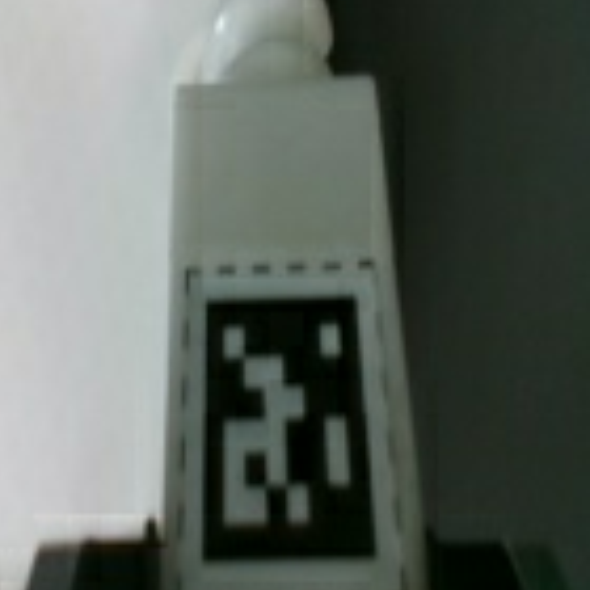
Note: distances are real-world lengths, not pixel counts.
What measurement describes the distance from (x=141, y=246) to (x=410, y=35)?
101 millimetres

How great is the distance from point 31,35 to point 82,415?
0.253ft

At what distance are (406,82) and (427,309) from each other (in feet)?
0.155

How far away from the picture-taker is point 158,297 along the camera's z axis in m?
0.232

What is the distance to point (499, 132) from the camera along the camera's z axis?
0.237m

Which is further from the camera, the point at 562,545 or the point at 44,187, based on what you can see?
the point at 562,545

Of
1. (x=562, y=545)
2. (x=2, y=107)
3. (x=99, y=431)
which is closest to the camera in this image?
(x=2, y=107)

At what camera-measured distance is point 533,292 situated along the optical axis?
0.816ft

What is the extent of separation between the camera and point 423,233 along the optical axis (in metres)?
0.240

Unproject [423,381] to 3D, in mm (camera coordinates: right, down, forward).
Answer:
(47, 18, 250)

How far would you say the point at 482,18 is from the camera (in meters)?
0.230

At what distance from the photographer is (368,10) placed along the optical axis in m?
0.226

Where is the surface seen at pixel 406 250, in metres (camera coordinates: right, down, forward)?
(0.040, -0.009, 0.241)

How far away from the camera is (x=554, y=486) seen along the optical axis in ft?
0.864

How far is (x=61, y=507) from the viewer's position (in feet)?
0.791

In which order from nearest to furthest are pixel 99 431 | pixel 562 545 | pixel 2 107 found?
pixel 2 107 → pixel 99 431 → pixel 562 545

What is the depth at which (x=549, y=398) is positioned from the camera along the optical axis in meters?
0.257

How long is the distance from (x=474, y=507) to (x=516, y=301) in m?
0.048

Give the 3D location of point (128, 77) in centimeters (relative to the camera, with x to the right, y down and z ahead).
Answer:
(-5.6, -4.1, 21.9)

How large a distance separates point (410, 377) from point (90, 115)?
0.126m

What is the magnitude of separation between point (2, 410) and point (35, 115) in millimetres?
62

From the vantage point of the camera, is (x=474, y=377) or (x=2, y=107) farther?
(x=474, y=377)
